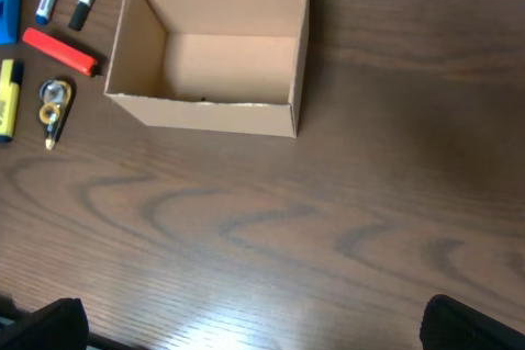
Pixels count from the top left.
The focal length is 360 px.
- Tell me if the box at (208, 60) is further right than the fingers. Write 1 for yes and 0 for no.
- 0
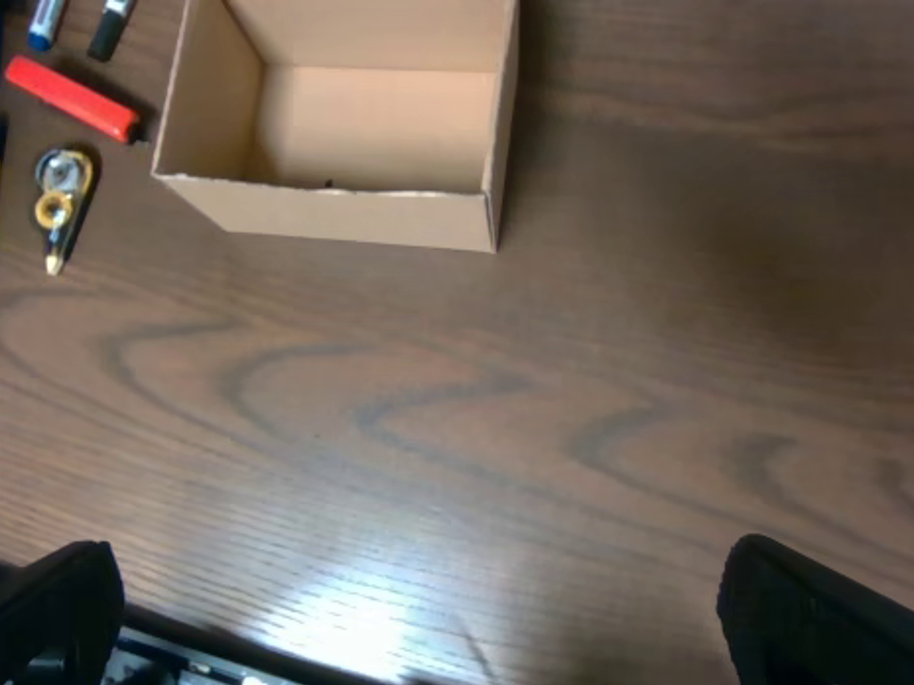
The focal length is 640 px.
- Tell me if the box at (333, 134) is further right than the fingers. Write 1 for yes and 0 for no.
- 0
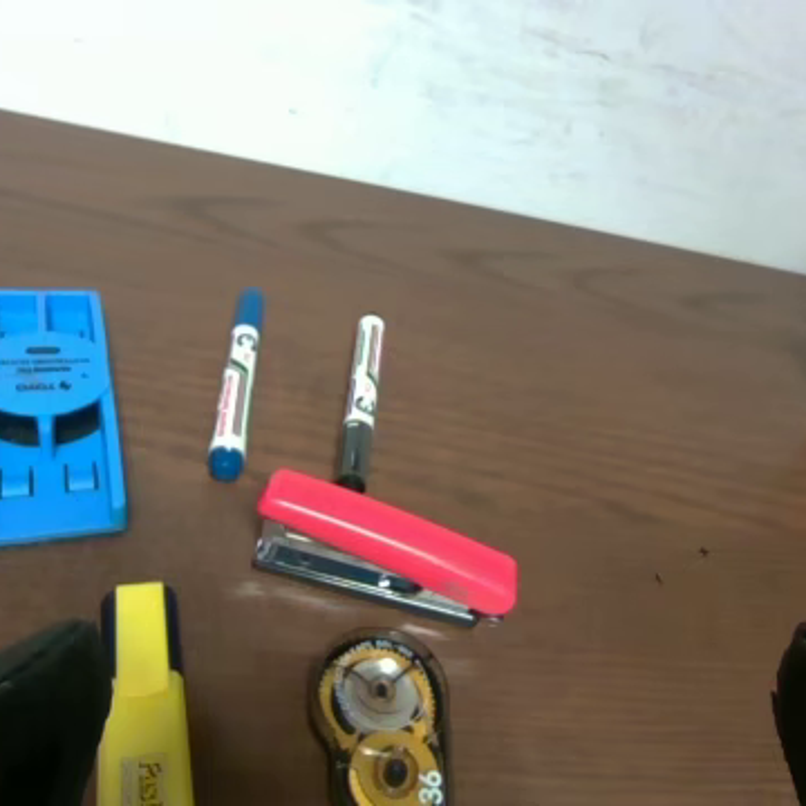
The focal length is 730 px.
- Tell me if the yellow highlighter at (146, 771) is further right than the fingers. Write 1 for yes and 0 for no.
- 0
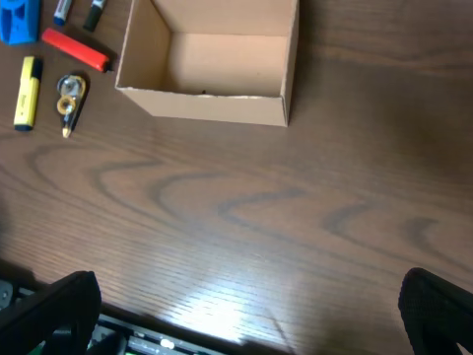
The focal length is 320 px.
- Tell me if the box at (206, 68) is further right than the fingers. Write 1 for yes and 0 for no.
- 0
